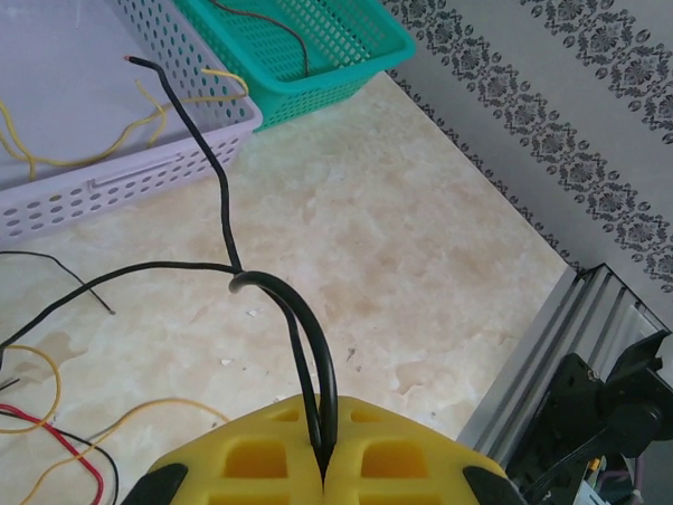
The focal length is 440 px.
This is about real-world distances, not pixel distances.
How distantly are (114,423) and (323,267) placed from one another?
0.767ft

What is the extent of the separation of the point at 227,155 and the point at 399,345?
0.837 feet

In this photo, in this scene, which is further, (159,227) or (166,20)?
(166,20)

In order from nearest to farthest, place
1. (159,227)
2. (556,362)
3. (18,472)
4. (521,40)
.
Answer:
(18,472) < (159,227) < (556,362) < (521,40)

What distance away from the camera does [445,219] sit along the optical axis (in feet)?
1.894

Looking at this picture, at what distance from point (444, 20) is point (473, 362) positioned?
20.22 inches

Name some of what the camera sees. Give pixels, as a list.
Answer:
- thin black wire (226, 211)

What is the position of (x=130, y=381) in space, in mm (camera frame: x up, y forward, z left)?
(-97, 322, 155)

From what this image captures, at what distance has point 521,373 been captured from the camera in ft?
1.650

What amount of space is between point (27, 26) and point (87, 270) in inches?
11.22

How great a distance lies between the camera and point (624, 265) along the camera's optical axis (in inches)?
26.46

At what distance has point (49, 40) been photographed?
17.30 inches

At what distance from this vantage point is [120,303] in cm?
34.6

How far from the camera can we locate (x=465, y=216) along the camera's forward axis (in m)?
0.599

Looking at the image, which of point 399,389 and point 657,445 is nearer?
point 399,389

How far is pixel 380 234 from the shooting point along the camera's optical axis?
0.512 m

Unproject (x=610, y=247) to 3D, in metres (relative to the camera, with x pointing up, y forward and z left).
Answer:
(0.007, 0.672, -0.414)

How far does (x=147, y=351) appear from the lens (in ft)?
1.109
